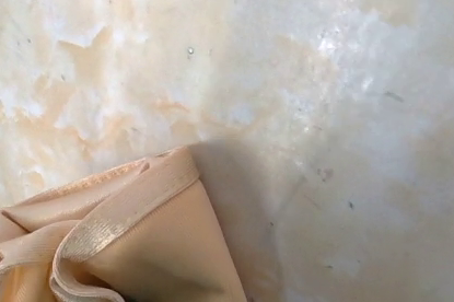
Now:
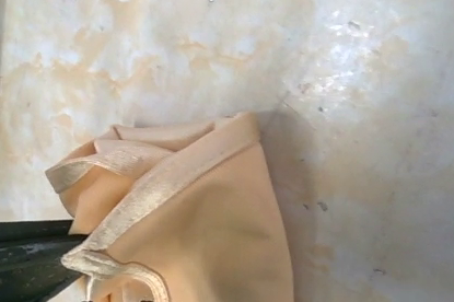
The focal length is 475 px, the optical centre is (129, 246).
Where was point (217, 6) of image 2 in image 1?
[198, 59]
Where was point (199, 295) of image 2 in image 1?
out of view
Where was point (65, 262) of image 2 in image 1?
moved
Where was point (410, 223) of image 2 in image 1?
out of view
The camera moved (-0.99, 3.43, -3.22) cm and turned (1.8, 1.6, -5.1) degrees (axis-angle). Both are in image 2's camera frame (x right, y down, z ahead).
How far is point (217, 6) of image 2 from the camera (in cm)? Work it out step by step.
Same point in image 1: (198, 59)
Lens distortion: small
Corrected for the turn = (198, 59) rotated by (-1.8, -1.6, 5.1) degrees = (199, 83)
Disparity in y = 83 - 6 = 77 px
Pixels from centre = 83 - 246 = -163 px
Depth = (focal length * move down - pixels from centre * move ahead) / disparity = (475 * 3.43 - (-163) * (-3.22)) / 77 = (1629.25 - 524.86) / 77 = 1104.39 / 77 = 14.3 cm
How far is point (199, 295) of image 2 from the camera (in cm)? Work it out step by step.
Same point in image 1: out of view, so can't triangulate
Estimated depth ≈ 14.4 cm
